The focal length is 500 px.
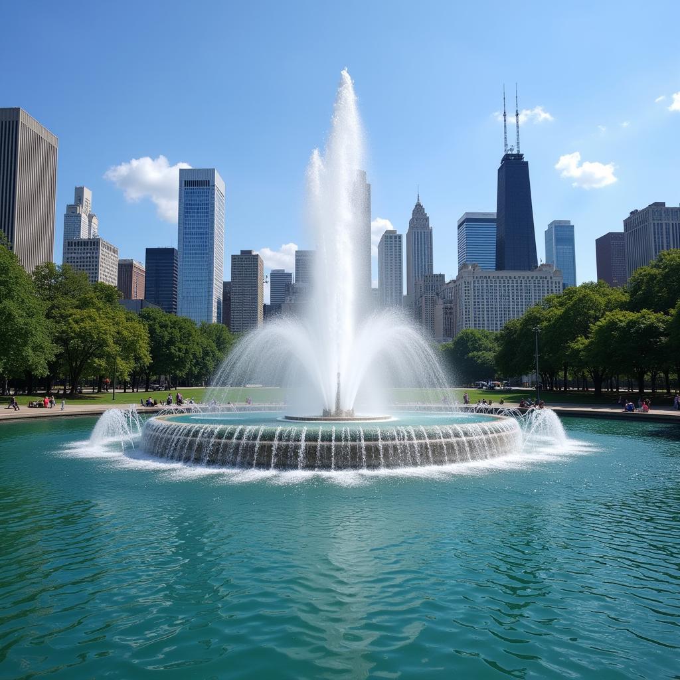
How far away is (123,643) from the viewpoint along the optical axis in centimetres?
659

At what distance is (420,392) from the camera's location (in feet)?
249

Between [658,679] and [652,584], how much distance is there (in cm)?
314

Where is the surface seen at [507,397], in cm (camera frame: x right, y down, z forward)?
(2233, 765, 6606)

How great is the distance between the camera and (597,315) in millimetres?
64562

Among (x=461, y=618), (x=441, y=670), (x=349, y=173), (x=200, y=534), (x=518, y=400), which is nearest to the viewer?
(x=441, y=670)

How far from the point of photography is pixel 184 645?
21.4ft

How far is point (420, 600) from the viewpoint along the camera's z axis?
25.7 ft

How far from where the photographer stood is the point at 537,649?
6465mm

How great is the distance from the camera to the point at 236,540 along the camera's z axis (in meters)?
10.7

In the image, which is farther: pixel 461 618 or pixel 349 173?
pixel 349 173

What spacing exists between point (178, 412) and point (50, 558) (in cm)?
3388

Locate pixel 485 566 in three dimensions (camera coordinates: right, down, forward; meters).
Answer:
(2.72, 4.22, 9.27)

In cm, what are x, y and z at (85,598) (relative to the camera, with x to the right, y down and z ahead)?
(-405, 412, 789)

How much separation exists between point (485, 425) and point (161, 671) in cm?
1816

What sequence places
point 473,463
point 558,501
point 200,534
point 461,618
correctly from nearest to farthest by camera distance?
point 461,618
point 200,534
point 558,501
point 473,463

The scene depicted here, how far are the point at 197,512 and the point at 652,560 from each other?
10.3 metres

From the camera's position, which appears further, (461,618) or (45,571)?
(45,571)

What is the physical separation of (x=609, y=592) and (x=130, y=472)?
15922 mm

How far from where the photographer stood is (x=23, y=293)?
171ft

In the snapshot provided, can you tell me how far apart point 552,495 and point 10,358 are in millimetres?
51683

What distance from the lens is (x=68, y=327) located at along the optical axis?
62.1 m

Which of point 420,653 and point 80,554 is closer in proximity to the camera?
point 420,653
